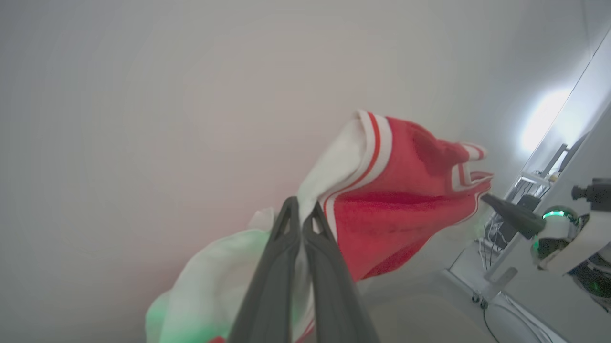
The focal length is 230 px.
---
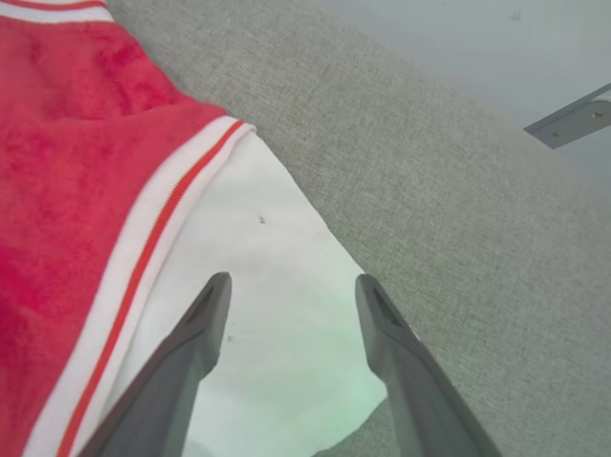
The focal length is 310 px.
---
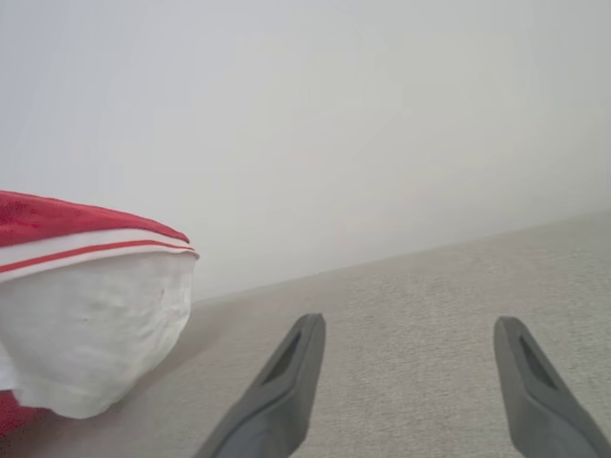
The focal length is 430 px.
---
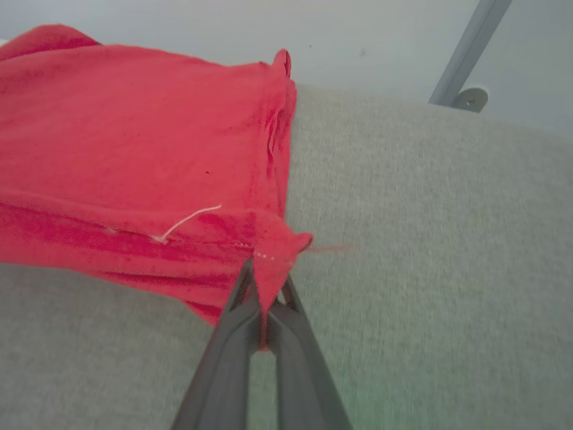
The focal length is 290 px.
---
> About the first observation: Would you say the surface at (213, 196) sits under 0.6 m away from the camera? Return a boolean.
True
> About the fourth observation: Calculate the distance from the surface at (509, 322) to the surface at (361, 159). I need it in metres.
The Euclidean distance from the surface at (509, 322) to the surface at (361, 159) measures 0.128 m.
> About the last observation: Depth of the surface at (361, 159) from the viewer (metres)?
The depth at the surface at (361, 159) is 0.215 m.
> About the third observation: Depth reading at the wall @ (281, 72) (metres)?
The distance between the lens and the wall @ (281, 72) is 0.491 m.
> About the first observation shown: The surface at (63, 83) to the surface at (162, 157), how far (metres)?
The distance from the surface at (63, 83) to the surface at (162, 157) is 0.093 m.
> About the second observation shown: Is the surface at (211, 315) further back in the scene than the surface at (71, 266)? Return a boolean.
False
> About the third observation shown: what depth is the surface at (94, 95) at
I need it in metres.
The distance from the camera to the surface at (94, 95) comes out to 0.546 m.
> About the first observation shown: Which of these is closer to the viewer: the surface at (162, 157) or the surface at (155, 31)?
The surface at (162, 157) and the surface at (155, 31) differ in depth, and the closer of them is the surface at (155, 31).
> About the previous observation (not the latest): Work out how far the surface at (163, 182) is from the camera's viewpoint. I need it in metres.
The surface at (163, 182) has a depth from the camera of 0.575 m.
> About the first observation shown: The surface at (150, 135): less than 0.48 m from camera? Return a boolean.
True
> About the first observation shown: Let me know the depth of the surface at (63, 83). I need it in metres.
The surface at (63, 83) sits 0.173 m from the camera.
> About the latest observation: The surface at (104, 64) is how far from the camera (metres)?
The camera sees the surface at (104, 64) at a depth of 0.241 m.
